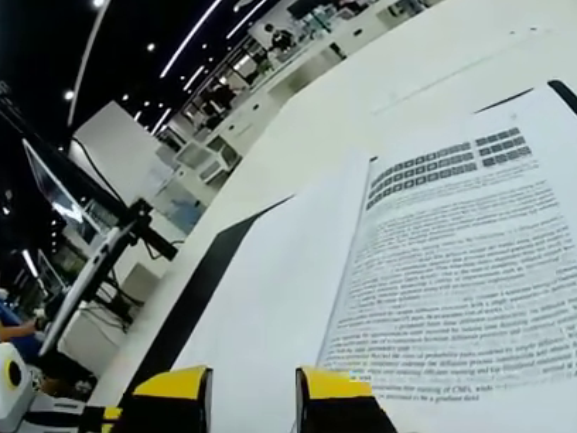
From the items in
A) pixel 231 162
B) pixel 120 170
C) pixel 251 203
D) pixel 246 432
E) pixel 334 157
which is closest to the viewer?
pixel 246 432

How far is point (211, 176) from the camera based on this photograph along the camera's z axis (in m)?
3.274

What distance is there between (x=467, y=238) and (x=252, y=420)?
0.154 m

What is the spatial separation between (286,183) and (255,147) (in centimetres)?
41.7

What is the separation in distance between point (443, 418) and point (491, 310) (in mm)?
47

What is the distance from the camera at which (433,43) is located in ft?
1.354

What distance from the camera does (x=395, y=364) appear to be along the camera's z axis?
0.115 meters

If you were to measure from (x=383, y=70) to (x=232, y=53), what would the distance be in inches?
219.99

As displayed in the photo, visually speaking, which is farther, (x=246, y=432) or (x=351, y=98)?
(x=351, y=98)

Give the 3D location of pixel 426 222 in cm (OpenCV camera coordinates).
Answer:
(8.3, 0.2, 16.5)

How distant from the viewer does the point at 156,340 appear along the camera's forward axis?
34.0cm

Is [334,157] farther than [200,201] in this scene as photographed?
No

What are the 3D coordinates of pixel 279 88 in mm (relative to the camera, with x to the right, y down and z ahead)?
(-57, -1205, 2637)

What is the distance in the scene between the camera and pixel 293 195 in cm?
36.7

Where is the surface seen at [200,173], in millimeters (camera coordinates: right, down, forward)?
(-1011, -512, 3337)

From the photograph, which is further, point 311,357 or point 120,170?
point 120,170

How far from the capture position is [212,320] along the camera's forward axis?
27.1 centimetres

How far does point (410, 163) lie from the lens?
219mm

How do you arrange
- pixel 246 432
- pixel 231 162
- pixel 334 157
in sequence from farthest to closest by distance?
pixel 231 162 → pixel 334 157 → pixel 246 432

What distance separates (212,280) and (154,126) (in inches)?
214.58

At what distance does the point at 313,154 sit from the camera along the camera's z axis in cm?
41.9

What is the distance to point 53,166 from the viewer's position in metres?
0.409

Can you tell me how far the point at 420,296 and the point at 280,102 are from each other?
269.1 cm
